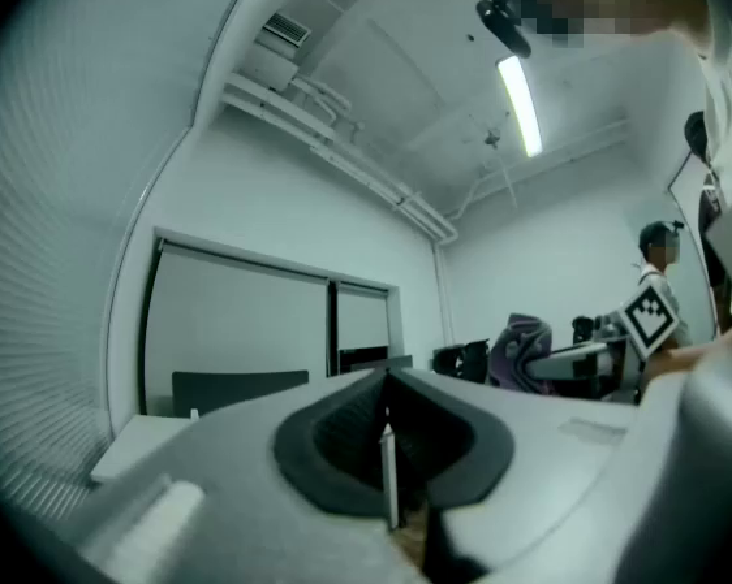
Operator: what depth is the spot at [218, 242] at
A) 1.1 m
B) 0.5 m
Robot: A
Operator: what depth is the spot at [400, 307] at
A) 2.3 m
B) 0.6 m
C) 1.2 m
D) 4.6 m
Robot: A
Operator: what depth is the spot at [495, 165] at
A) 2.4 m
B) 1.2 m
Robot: A
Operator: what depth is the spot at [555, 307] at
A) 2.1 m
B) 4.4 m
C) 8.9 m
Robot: A
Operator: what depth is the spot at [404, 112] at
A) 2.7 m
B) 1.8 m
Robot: B
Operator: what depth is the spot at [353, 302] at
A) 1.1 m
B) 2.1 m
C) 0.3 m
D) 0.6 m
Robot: B
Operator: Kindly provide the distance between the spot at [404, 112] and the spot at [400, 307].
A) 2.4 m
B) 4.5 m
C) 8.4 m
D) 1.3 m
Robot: A
